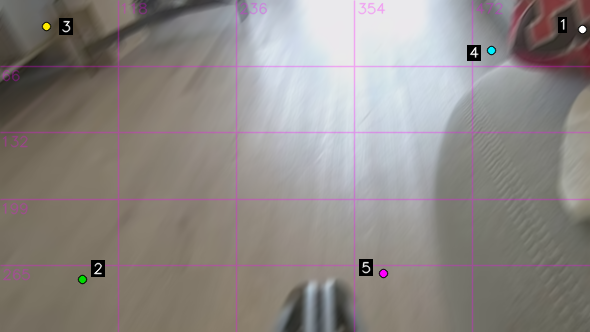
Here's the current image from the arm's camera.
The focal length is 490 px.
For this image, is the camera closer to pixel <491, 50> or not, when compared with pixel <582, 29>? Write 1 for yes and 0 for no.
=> 0
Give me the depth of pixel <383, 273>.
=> 75.1cm.
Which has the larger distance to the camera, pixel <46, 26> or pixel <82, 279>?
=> Pixel <46, 26>.
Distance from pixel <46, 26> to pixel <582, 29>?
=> 248.8cm.
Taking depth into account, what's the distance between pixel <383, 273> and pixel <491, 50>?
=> 85.3cm.
